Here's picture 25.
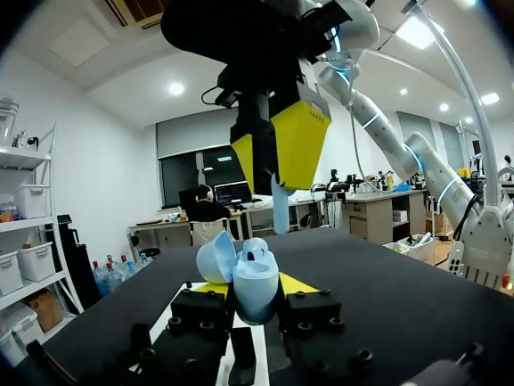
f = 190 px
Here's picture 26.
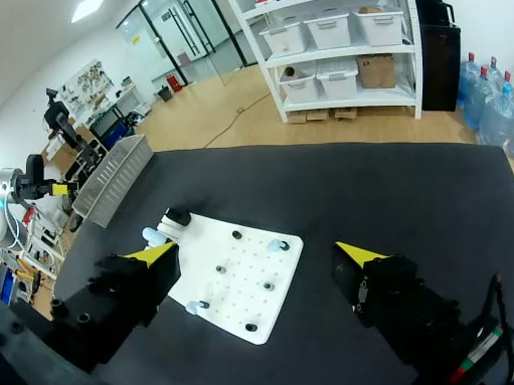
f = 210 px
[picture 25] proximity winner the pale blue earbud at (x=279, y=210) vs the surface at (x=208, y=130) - the pale blue earbud at (x=279, y=210)
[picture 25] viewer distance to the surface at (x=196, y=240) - 6.0ft
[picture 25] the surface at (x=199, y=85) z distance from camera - 6.9ft
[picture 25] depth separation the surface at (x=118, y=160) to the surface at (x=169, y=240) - 1.6ft
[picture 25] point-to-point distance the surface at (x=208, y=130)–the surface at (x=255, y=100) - 10.4ft
